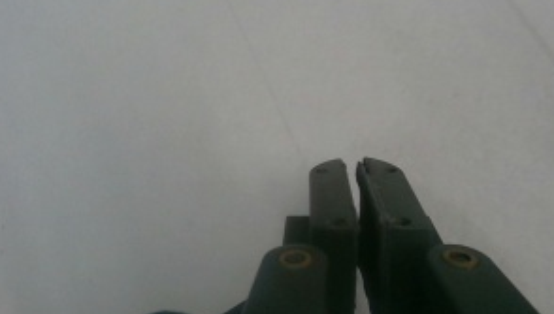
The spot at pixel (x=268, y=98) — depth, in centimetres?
14.6 centimetres

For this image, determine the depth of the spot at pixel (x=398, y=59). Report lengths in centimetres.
14.4 centimetres

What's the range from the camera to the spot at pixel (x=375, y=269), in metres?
0.077 metres

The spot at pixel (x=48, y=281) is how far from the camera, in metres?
0.135 metres

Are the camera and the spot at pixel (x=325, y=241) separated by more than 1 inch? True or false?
True

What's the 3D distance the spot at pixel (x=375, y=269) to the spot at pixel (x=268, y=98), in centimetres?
8.4 centimetres

